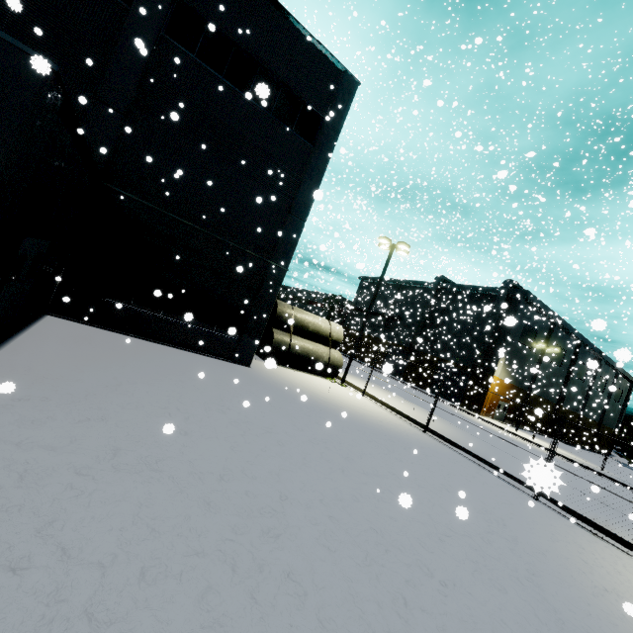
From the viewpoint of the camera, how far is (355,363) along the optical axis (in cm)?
4934

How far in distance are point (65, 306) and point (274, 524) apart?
11.5m

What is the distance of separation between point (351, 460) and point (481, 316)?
39136 mm

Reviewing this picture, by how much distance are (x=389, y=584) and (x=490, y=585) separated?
2176mm

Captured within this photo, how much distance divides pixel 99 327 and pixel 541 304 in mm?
45084

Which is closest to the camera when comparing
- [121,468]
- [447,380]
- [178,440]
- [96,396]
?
[121,468]

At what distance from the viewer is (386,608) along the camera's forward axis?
154 inches

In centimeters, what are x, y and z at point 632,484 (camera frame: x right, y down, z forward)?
(2630, 1395, 2634)

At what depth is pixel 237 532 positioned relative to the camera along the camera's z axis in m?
4.23

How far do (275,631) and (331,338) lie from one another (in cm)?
1881

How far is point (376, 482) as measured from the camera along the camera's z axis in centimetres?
757

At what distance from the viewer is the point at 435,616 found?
4.08 m

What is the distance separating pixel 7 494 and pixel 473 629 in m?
5.87

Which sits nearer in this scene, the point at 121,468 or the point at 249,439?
the point at 121,468

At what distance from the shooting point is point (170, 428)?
3742 mm

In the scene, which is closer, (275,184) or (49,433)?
(49,433)

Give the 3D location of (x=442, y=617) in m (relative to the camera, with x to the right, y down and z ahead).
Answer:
(1.64, 3.91, 4.11)

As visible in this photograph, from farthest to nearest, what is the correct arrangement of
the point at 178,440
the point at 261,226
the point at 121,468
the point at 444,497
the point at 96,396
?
the point at 261,226 → the point at 444,497 → the point at 96,396 → the point at 178,440 → the point at 121,468

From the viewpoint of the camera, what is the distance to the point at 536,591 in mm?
5531

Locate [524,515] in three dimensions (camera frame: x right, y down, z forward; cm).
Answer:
(604, 578, 918)

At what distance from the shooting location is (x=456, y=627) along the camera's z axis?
404 centimetres

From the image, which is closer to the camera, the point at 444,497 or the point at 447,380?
the point at 444,497

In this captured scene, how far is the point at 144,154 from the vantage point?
12.0m
